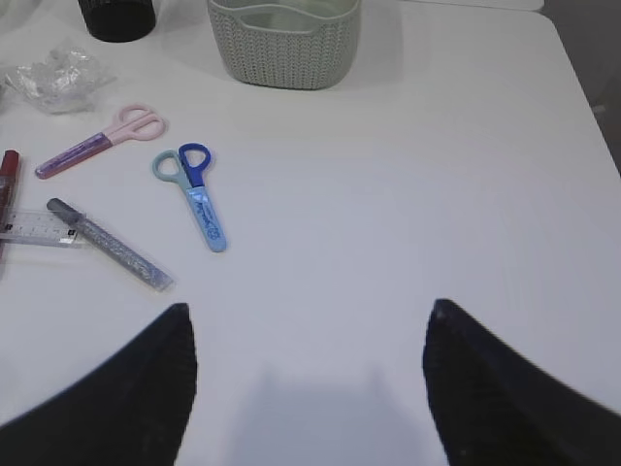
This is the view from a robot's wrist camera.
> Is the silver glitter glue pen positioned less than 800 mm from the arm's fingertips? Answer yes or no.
Yes
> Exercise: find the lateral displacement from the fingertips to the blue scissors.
Left: 102 mm
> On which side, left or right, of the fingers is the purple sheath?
Left
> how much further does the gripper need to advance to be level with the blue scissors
308 mm
